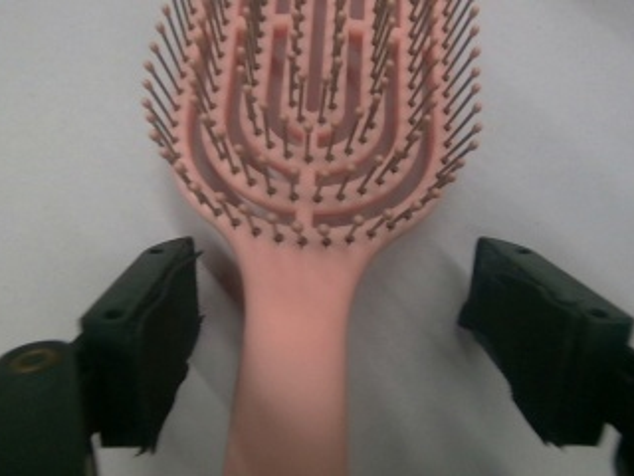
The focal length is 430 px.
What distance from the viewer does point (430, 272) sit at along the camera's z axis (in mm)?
109

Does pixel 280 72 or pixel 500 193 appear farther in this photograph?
pixel 500 193

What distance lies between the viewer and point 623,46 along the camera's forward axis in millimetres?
125

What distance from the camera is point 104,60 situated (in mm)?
118

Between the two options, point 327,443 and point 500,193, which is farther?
point 500,193

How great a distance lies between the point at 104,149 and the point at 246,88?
4.6cm

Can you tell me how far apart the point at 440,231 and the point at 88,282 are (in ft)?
0.295

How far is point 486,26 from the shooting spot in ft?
0.408

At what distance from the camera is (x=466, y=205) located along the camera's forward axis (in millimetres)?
113

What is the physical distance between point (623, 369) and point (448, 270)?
5.0 centimetres

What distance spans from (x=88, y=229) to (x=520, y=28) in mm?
131

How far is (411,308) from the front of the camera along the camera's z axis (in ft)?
0.352

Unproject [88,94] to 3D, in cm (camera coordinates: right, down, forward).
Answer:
(-6.3, -4.0, 11.5)

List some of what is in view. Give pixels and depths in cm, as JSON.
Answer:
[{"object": "pink hairbrush", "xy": [316, 149], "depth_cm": 9.3}]

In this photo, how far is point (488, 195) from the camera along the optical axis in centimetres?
11.4

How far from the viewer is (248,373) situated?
8.1 cm

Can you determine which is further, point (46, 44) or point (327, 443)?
point (46, 44)

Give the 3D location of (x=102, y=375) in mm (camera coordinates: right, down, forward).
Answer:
(-31, 20, 60)
